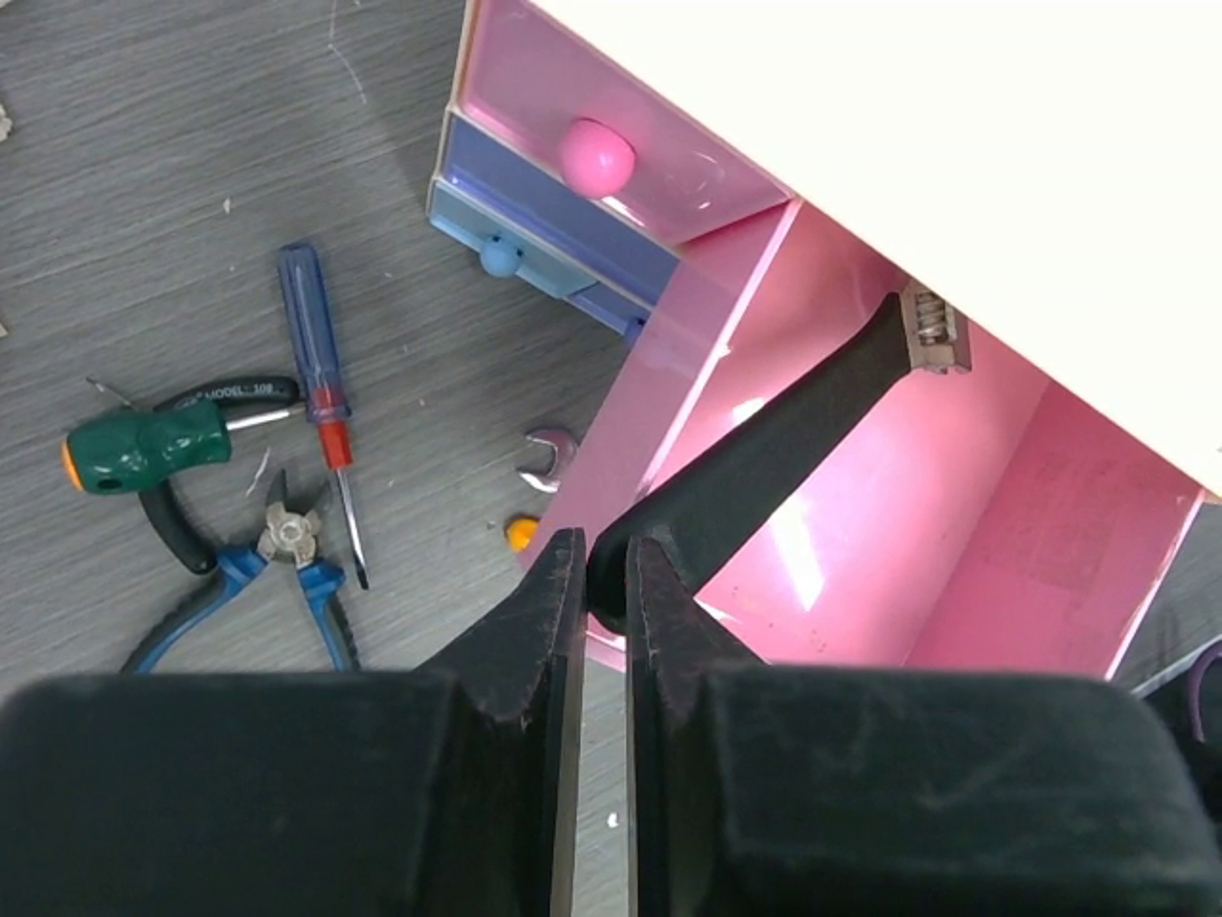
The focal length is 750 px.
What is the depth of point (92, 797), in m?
0.031
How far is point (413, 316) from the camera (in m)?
0.366
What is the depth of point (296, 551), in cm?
34.8
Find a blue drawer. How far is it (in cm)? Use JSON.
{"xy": [489, 172], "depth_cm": 25.9}
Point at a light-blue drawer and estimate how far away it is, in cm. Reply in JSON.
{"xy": [506, 249], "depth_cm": 32.9}
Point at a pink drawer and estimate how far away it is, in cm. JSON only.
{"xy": [531, 81], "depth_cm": 17.2}
